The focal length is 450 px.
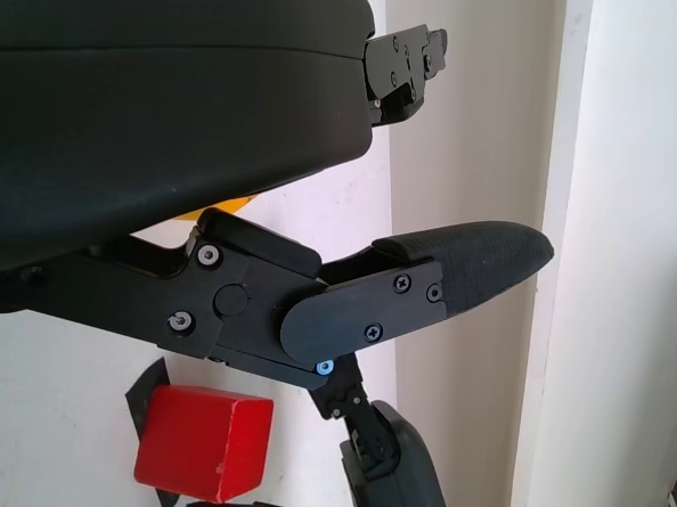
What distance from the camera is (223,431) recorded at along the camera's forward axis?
206 millimetres

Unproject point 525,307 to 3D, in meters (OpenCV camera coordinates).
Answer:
(0.211, 0.060, 0.504)

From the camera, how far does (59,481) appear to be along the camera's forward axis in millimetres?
174

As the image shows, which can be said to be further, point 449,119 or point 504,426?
point 504,426

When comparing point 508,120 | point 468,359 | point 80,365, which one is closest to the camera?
point 80,365

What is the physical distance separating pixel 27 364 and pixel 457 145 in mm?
405

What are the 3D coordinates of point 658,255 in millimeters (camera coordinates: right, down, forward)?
(373, 3, 521)

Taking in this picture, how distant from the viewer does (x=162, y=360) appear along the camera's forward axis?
22.1 centimetres

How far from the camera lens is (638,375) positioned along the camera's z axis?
59.1cm

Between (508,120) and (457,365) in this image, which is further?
(457,365)

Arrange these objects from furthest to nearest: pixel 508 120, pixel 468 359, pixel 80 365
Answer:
1. pixel 468 359
2. pixel 508 120
3. pixel 80 365

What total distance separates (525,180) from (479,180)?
4.5 centimetres

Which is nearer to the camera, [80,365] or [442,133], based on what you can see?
[80,365]

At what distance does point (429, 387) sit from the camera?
1.997 feet

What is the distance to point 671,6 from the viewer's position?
424 mm

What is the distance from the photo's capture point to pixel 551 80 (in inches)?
15.68

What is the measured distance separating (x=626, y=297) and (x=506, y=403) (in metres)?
0.20

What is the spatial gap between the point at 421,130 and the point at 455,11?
11.1 cm

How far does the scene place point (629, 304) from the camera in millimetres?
552

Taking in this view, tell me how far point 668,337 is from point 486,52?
42.9cm

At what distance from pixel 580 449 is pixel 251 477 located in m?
0.61

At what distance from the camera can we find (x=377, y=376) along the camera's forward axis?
542 mm

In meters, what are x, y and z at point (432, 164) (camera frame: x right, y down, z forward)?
(0.099, -0.093, 0.469)
